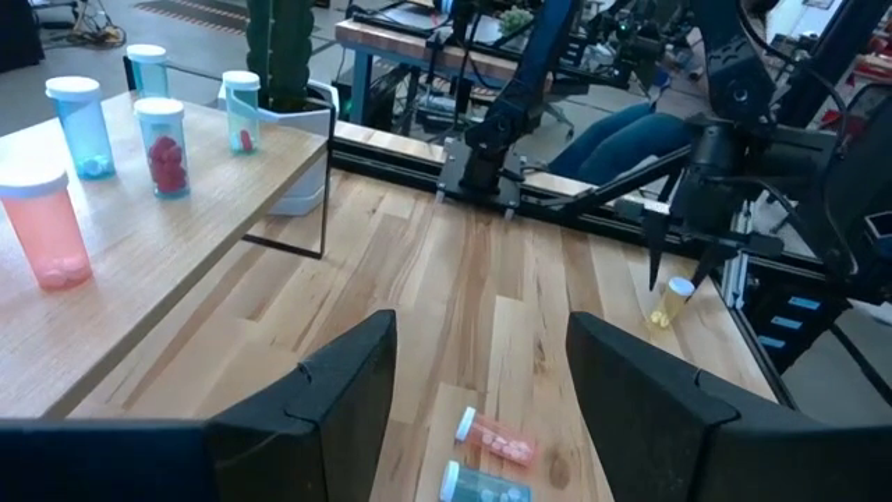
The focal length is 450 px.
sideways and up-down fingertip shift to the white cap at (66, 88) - Left by 9.7 inches and up by 2.3 inches.
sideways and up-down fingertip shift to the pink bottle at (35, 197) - Left by 7.5 inches and up by 0.5 inches.
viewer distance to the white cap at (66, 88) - 10.8 inches.
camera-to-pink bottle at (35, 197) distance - 7.7 inches.
